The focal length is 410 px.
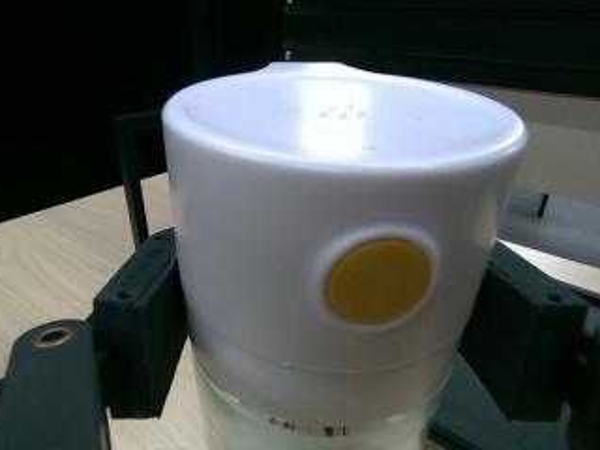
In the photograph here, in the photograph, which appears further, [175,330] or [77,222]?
[77,222]

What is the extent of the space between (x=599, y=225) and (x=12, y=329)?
2.42 metres

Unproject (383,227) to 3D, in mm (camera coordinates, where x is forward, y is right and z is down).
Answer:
(46, 9, 0)

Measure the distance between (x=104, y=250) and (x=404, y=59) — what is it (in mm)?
324

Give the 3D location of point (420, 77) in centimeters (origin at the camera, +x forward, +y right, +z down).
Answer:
(34.2, 10.0, -12.2)

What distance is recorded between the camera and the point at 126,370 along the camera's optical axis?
0.208 feet

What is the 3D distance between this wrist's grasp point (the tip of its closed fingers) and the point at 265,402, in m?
0.06

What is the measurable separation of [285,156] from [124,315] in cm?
3.8

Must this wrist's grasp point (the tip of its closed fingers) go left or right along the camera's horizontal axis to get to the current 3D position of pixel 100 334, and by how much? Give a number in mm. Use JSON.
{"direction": "left", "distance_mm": 34}

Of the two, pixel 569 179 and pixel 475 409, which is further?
pixel 569 179

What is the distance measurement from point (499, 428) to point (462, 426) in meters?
0.02

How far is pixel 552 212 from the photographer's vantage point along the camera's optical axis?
2147 millimetres

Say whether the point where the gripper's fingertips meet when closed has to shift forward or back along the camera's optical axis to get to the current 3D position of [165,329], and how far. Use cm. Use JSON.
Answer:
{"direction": "back", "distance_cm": 4.2}

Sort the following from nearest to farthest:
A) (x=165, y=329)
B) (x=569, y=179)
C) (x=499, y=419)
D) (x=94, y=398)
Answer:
(x=94, y=398), (x=165, y=329), (x=499, y=419), (x=569, y=179)

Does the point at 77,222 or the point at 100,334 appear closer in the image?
the point at 100,334

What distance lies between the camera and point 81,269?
35.6 centimetres

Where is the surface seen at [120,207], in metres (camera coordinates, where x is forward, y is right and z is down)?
(0.474, -0.213, -0.021)

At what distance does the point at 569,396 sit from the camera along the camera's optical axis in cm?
7.0

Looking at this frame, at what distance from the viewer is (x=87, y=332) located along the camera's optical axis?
60 mm

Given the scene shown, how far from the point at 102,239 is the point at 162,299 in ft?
1.25

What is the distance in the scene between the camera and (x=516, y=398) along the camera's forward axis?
69mm

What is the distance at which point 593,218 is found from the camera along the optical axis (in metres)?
2.11

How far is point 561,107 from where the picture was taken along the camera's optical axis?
134.2 centimetres

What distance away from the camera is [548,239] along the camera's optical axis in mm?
1900

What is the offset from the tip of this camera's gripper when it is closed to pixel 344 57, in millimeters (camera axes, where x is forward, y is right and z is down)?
(261, 37, -160)

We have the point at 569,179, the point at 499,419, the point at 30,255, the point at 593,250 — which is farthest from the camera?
the point at 593,250
